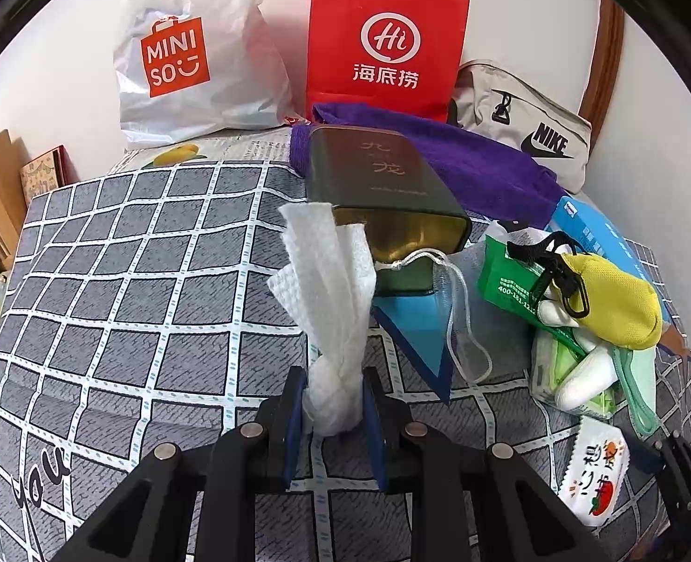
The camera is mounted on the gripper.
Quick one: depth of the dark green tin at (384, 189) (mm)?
Estimated at 134 mm.
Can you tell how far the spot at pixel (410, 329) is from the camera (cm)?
Maybe 15.5 cm.
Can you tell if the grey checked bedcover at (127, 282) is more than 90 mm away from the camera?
Yes.
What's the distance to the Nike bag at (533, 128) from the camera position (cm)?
That's 36.4 cm.
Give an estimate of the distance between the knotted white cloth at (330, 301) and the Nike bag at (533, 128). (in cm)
Best guess: 50.6 cm.
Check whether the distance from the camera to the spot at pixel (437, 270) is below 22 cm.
Yes.
